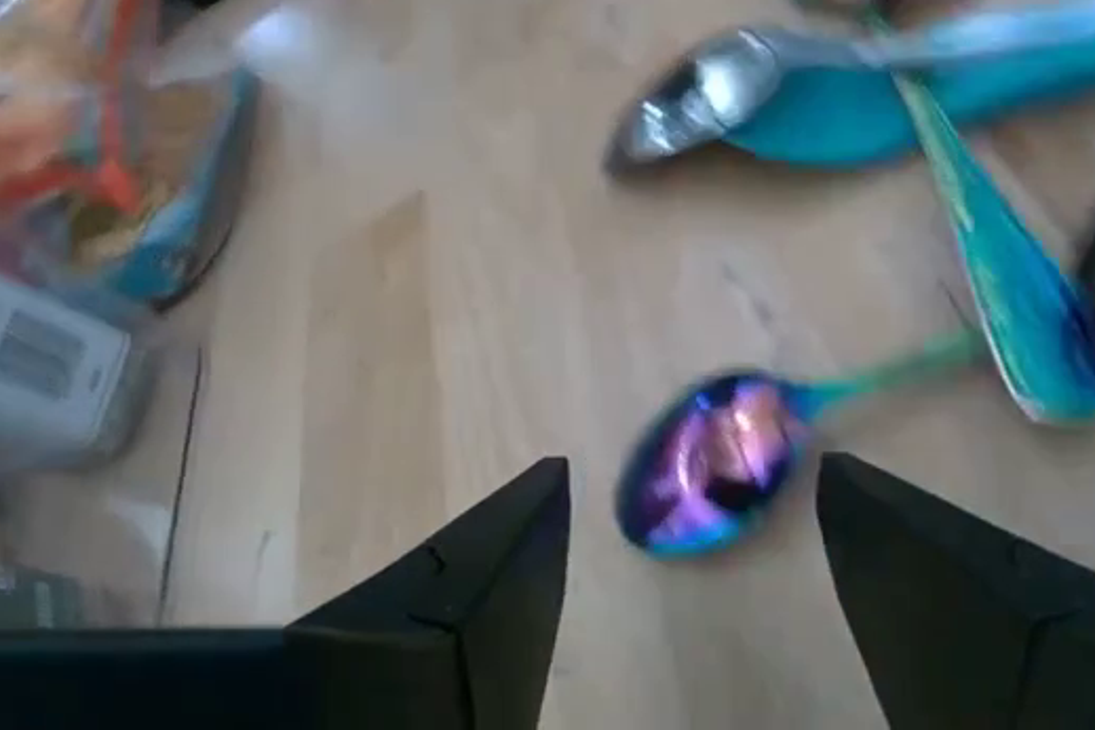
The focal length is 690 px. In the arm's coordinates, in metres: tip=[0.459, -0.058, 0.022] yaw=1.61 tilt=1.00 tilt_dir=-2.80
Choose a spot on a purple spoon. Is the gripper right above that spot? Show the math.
Purple spoon: pixel (709, 458)
Spot straight below the gripper: (726, 513)
Gap right in the picture ≈ -0.002 m
Gap up in the picture ≈ 0.010 m
Picture right, in the arm's axes = (cos(yaw), sin(yaw)) = (cos(1.61), sin(1.61)) = (-0.039, 0.999)
Picture up, in the arm's axes = (-sin(yaw), cos(yaw)) = (-0.999, -0.039)
Move = gap right × picture right + gap up × picture up = -0.002 × (-0.039, 0.999) + 0.010 × (-0.999, -0.039) = (-0.010, -0.002) m
Target = tip + move = (0.459, -0.058) + (-0.010, -0.002) = (0.449, -0.060) m
Length of the move = √((-0.010)² + (-0.002)²) = 0.010 m
Lined up (within 0.02 m)? 0.010 < 0.02, so yes
